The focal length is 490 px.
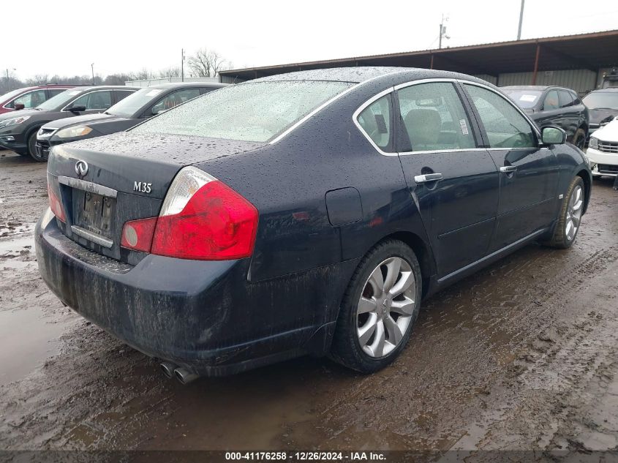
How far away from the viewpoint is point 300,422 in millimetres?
2262

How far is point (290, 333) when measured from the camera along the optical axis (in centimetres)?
217

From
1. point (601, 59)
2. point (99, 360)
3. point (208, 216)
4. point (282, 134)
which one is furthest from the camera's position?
point (601, 59)

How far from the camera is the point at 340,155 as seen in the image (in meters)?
2.37

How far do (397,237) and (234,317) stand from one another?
1086 mm

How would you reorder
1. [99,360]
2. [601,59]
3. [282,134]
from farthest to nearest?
[601,59] > [99,360] > [282,134]

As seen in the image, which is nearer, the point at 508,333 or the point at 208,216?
the point at 208,216

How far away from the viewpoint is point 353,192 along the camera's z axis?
7.61 feet

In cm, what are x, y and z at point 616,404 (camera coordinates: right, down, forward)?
(151, 85, 240)

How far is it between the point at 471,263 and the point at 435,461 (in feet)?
5.21

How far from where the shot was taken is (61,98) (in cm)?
1128

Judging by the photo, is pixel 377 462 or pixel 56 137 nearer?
pixel 377 462

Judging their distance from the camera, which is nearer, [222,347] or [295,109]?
[222,347]

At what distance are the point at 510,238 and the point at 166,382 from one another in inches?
105

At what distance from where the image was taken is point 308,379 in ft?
8.53

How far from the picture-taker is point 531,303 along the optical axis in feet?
11.8

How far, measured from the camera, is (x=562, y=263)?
4.48m

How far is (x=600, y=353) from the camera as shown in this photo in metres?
2.89

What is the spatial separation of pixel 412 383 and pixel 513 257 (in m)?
2.53

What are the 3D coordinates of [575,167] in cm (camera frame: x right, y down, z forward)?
(246, -60, 453)

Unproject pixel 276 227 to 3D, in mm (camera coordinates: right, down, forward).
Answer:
(-133, -18, 2025)

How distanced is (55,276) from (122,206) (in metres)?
0.62

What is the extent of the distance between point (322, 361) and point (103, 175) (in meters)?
1.51
